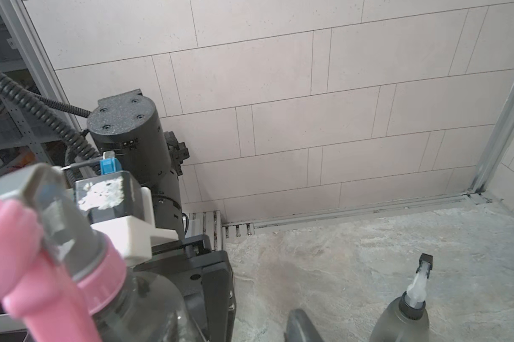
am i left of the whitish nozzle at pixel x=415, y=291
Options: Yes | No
Yes
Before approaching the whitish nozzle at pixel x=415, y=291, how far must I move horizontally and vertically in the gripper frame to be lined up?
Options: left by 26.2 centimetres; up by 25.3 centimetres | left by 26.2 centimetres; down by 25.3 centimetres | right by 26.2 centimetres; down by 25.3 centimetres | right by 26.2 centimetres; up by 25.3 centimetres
right by 26.2 centimetres; down by 25.3 centimetres
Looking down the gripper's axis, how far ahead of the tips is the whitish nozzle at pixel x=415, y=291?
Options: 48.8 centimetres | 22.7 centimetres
22.7 centimetres
